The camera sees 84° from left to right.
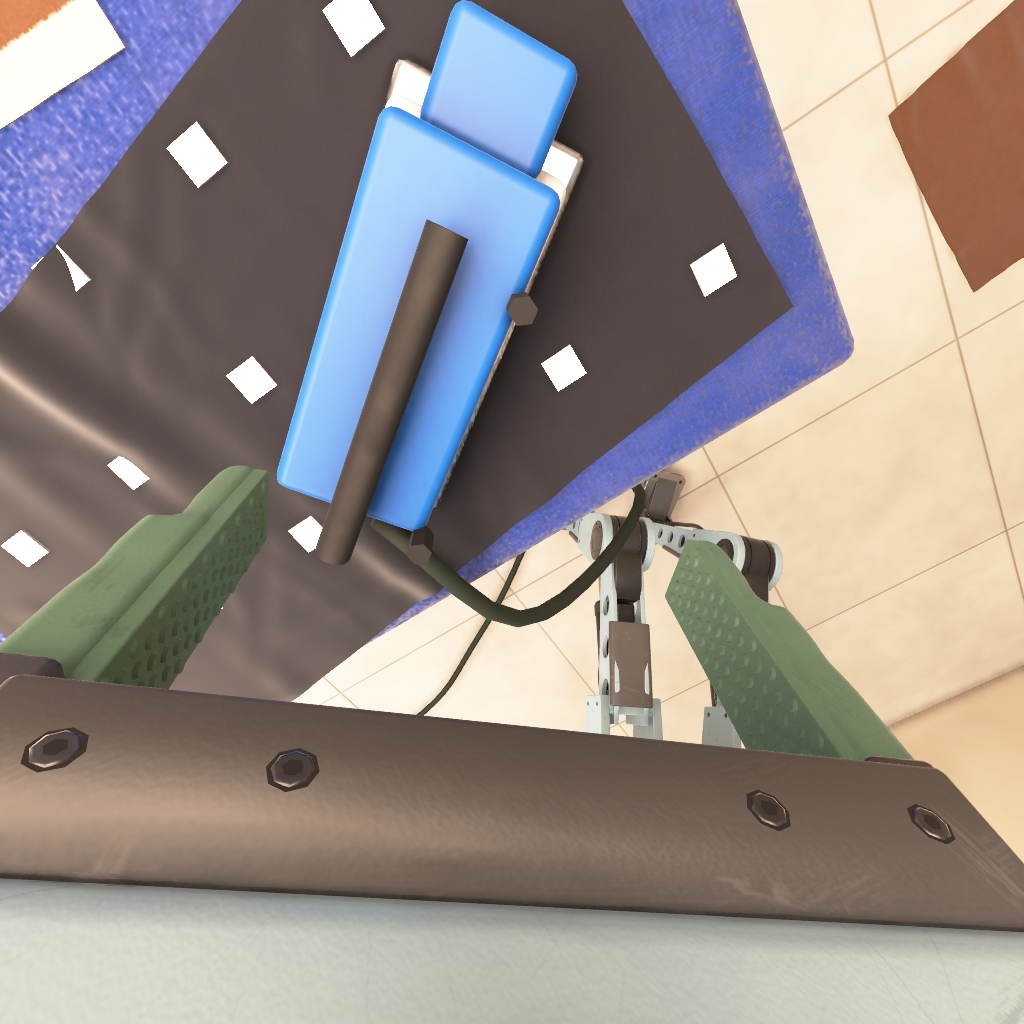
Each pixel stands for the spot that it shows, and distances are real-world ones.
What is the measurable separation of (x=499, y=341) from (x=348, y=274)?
88mm

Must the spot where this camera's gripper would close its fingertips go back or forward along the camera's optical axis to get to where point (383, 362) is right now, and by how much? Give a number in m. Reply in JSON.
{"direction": "forward", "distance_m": 0.145}

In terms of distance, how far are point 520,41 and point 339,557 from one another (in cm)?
29.1

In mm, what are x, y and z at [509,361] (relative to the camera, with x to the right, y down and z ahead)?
(-2, -107, 403)

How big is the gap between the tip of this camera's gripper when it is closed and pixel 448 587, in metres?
0.302

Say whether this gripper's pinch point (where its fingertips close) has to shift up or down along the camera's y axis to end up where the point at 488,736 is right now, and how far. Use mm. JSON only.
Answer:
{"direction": "down", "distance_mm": 18}

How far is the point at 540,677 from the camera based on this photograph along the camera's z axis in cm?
166.0

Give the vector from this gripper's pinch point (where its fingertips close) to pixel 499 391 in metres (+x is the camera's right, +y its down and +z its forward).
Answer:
(-0.001, -0.095, 0.260)

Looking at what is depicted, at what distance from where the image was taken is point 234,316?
37.8 centimetres

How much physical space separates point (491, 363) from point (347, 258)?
0.309ft

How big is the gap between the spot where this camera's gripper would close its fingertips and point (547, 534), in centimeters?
32.1

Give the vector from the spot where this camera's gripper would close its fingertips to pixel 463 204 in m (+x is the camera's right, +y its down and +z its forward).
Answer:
(-0.017, -0.166, 0.139)

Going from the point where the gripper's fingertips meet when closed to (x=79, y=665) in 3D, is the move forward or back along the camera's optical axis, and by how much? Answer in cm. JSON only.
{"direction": "back", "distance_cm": 7.7}

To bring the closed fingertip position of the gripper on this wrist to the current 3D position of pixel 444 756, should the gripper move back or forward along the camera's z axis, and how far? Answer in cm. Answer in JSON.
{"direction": "back", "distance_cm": 9.3}

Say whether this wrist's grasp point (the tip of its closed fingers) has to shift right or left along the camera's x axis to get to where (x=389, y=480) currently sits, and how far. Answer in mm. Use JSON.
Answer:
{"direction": "left", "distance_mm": 70}

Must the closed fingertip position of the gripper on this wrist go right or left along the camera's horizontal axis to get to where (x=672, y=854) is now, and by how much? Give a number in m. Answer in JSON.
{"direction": "right", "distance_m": 0.023}

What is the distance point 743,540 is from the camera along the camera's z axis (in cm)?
96.4

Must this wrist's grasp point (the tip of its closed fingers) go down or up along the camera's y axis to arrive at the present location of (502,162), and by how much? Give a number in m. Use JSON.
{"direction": "up", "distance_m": 0.186}

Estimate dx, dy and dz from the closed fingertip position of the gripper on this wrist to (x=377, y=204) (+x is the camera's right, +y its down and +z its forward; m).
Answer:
(-0.061, -0.164, 0.136)

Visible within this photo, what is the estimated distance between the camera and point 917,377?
4.333ft
